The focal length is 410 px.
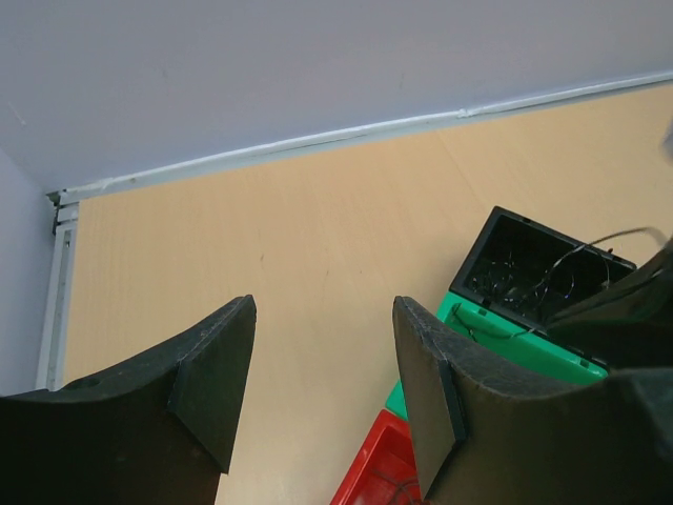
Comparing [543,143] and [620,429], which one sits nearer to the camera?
[620,429]

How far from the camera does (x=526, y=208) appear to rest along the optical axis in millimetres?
524

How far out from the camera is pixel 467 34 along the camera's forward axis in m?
0.536

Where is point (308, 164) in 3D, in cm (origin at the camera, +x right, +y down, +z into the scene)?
(-4.3, -13.1, 57.3)

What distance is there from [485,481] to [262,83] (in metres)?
0.534

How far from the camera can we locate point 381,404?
394 mm

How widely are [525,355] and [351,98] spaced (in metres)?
0.399

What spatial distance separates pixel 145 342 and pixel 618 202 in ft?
1.961

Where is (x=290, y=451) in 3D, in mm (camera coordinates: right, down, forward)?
(-44, 175, 371)

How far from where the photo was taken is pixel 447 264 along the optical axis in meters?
0.480

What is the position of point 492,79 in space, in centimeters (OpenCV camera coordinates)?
(22.8, -26.6, 60.7)

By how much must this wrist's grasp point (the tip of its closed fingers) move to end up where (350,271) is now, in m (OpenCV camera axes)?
(0.019, -0.001, 0.327)

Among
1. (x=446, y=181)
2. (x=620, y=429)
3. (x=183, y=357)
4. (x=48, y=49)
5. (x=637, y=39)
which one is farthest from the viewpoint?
(x=637, y=39)

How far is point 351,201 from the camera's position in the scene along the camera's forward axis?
535 mm

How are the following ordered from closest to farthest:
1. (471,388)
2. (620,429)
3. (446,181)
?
(620,429)
(471,388)
(446,181)

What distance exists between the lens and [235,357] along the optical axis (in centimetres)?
12.2

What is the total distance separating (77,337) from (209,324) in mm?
412

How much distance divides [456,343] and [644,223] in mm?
547

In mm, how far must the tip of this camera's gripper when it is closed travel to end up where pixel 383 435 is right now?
203

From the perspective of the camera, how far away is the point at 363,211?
525 millimetres

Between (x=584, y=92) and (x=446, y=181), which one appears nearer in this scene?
(x=446, y=181)

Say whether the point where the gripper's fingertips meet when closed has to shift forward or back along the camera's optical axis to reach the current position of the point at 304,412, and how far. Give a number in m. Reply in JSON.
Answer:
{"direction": "forward", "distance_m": 0.241}

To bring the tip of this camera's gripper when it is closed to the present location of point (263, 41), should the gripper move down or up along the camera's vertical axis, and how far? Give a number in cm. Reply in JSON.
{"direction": "up", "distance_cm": 26.8}

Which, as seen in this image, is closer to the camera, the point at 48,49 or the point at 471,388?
the point at 471,388

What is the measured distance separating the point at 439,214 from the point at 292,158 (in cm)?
21.8

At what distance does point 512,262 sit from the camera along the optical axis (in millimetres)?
452

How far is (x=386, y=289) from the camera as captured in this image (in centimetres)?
46.3
